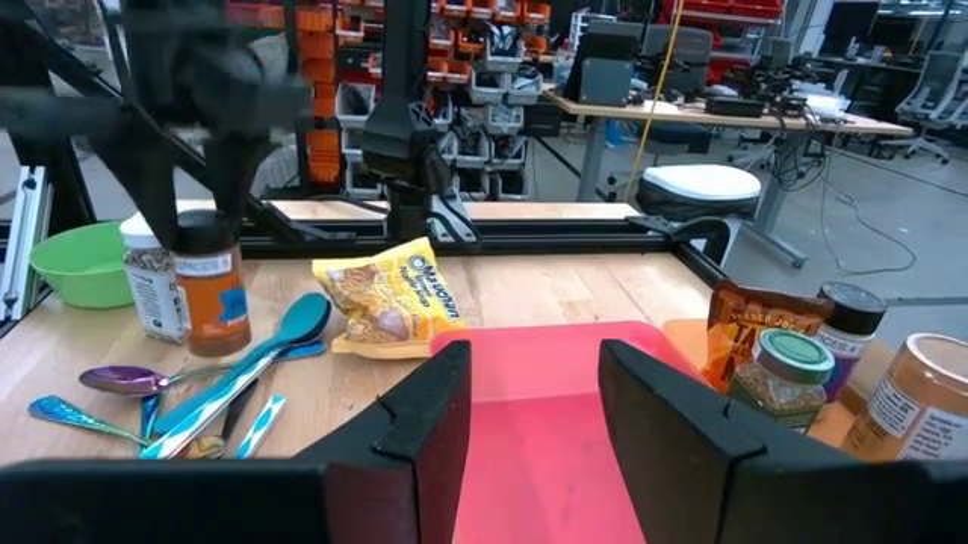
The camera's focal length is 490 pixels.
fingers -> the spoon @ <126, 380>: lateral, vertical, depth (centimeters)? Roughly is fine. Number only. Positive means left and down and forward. +28, +15, +22
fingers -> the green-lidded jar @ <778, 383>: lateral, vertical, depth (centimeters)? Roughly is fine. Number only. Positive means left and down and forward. -18, +12, +17
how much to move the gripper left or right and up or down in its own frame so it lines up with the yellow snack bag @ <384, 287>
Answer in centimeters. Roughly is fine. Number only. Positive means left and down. +10, +11
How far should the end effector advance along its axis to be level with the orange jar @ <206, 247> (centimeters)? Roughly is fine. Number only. 21
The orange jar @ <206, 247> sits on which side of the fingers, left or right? left
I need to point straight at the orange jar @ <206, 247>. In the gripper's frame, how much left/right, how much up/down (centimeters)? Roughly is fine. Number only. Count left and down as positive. +20, +4
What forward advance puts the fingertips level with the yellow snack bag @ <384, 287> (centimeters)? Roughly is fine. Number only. 32
